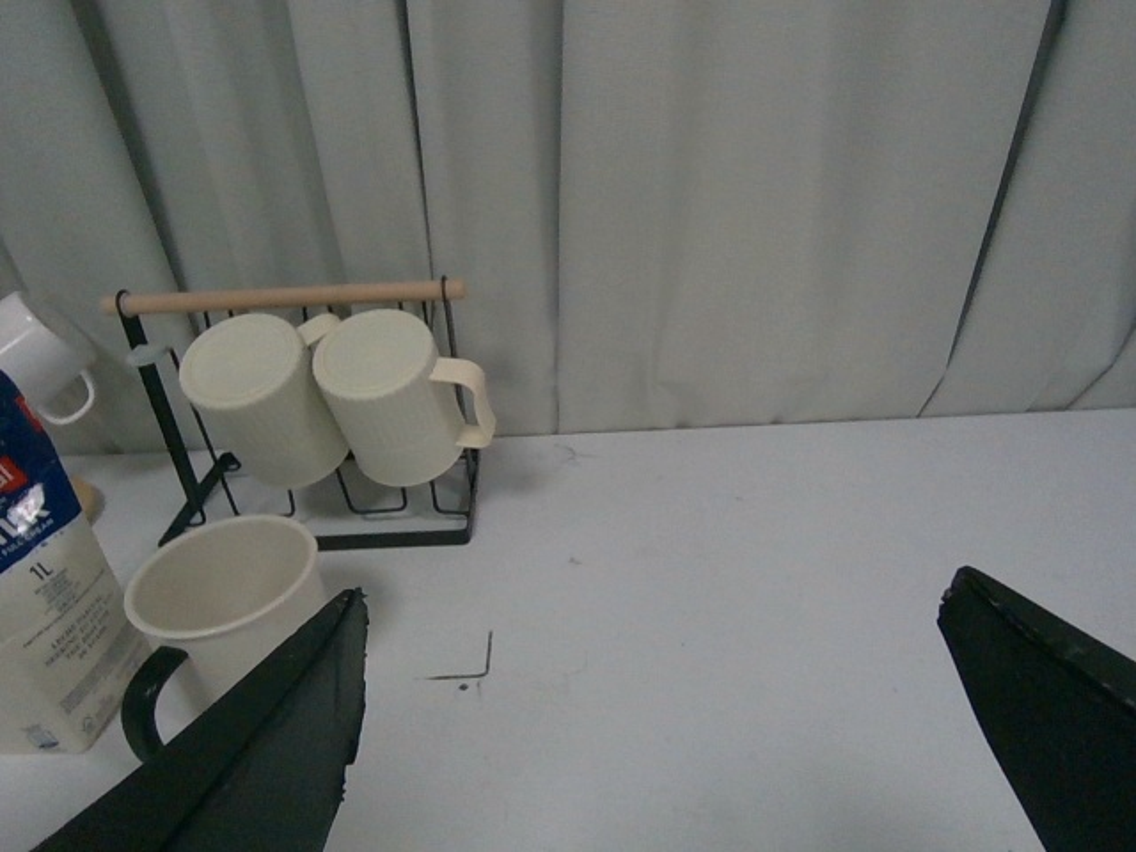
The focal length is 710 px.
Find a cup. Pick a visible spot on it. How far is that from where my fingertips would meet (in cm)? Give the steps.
Where the fingertips would meet: pixel (624, 593), depth ~ 10.0 cm
Cup: pixel (222, 595), depth ~ 41.0 cm
Ahead = object depth - fingertip depth = 41.0 - 10.0 = 31.0 cm
Right of the fingertips ~ -21.0 cm
Down from the fingertips ~ 7.1 cm
Straight-line distance = sqrt(ahead**2 + right**2 + down**2) = sqrt(31.0**2 + (-21.0)**2 + 7.1**2) = 38.1 cm
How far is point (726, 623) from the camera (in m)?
0.45
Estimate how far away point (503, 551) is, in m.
0.52
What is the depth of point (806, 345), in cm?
60.1
